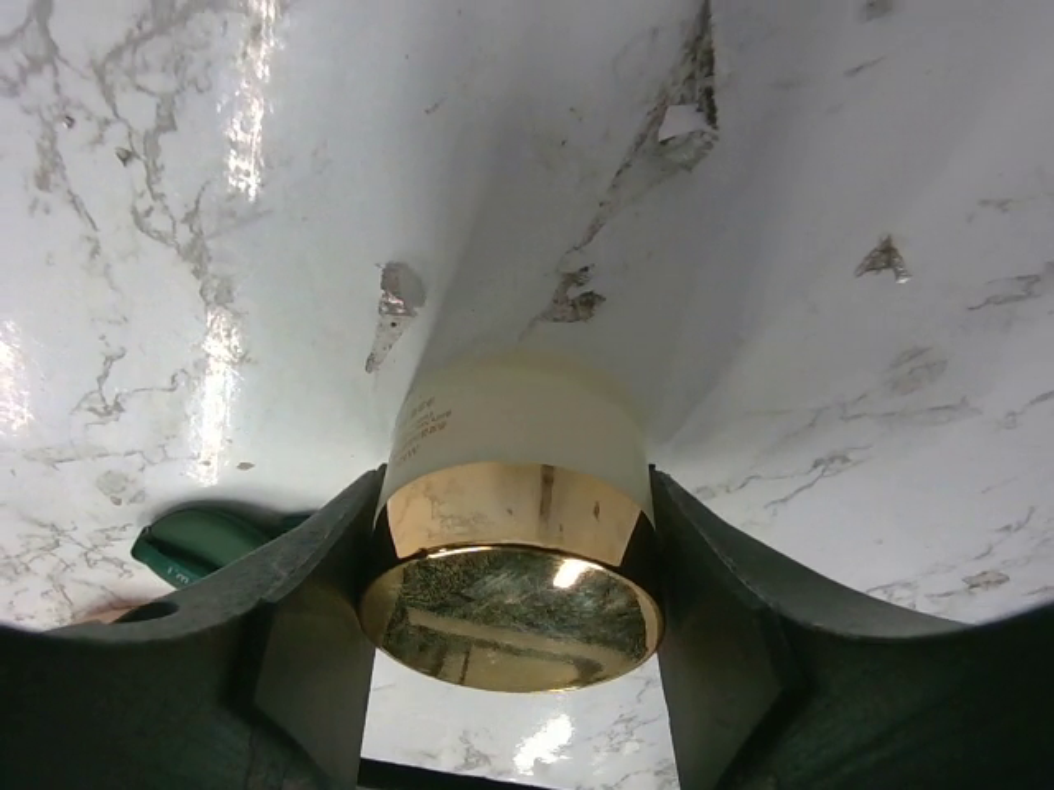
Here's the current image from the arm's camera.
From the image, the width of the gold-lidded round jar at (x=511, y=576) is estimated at 4.9 cm.
